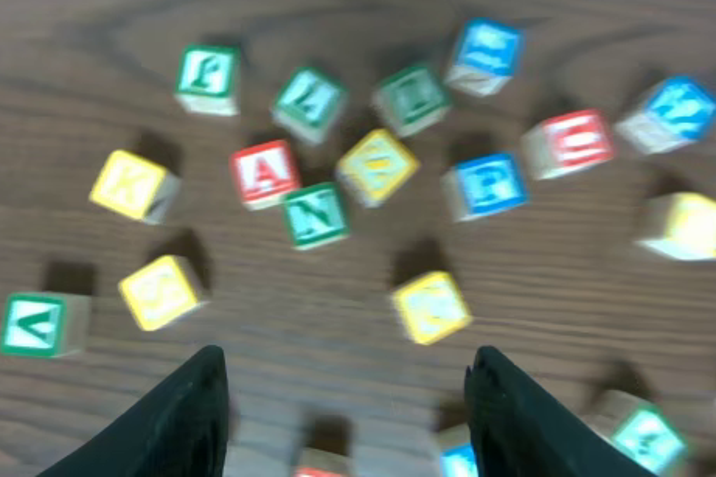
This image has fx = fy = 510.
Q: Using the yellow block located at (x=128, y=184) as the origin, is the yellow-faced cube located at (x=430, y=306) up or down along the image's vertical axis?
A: down
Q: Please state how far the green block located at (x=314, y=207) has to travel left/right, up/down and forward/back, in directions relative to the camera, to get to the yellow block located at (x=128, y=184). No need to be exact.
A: 10 cm left, 1 cm up, 0 cm back
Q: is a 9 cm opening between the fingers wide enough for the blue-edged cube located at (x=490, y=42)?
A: yes
